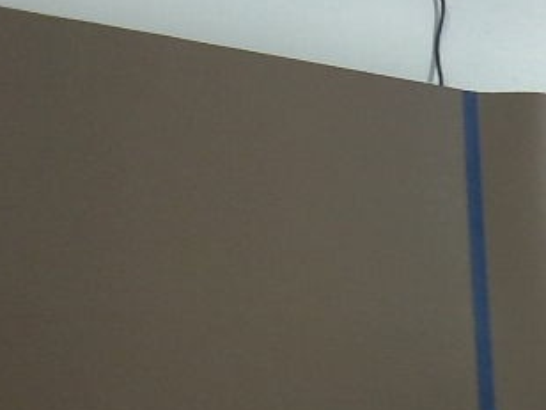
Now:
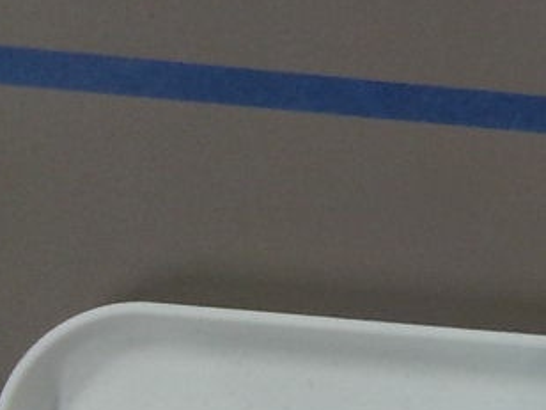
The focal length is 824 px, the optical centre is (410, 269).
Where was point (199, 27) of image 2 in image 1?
out of view
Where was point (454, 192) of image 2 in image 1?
out of view
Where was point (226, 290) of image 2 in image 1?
out of view
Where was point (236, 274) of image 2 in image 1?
out of view
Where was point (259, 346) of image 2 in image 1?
out of view
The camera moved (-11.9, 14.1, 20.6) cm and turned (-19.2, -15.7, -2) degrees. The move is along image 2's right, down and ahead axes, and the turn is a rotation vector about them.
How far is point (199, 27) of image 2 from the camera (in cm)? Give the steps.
In image 1: out of view, so can't triangulate
Depth by eye: about 21.3 cm
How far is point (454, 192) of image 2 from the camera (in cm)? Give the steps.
In image 1: out of view, so can't triangulate
Depth by eye: about 21.5 cm
